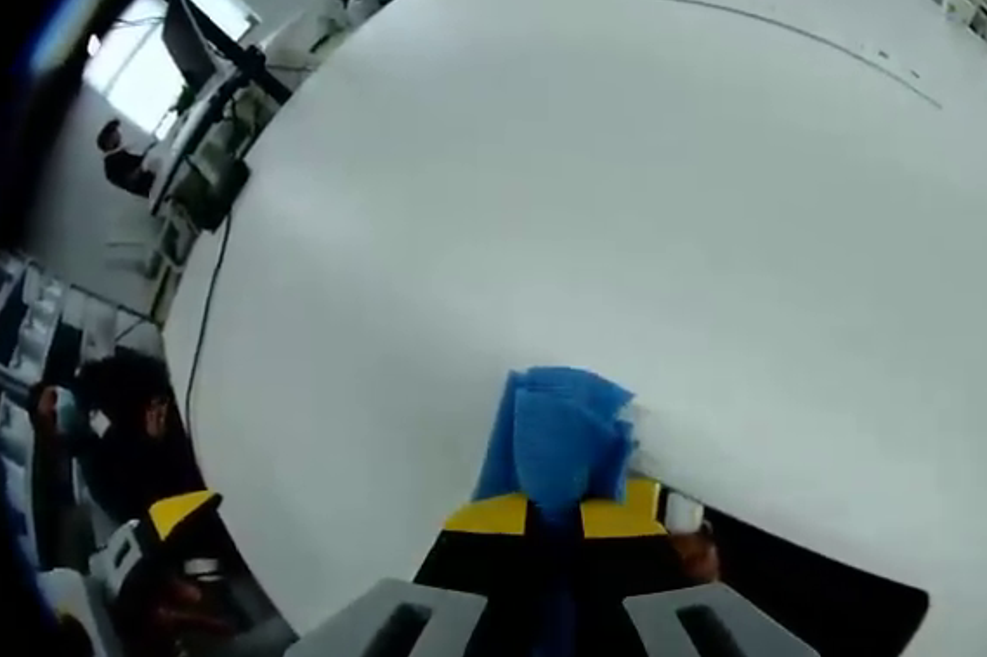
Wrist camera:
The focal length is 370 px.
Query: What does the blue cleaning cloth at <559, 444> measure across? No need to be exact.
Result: 42 millimeters
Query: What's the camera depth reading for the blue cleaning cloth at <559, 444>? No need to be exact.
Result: 102 millimeters
